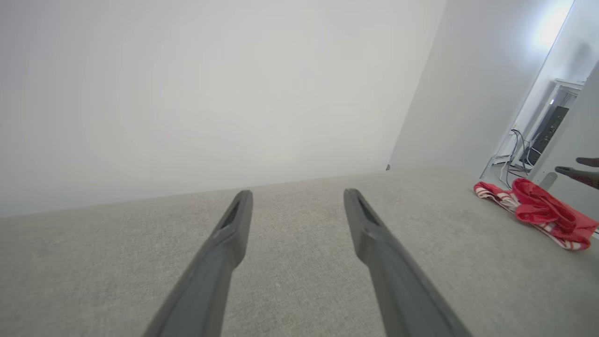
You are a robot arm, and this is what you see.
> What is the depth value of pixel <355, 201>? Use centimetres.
9.5
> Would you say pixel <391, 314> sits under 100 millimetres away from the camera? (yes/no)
Yes.
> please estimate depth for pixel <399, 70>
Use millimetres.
616
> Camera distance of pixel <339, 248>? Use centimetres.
25.6
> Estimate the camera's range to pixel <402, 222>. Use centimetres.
31.3
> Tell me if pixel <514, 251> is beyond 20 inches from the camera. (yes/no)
No.
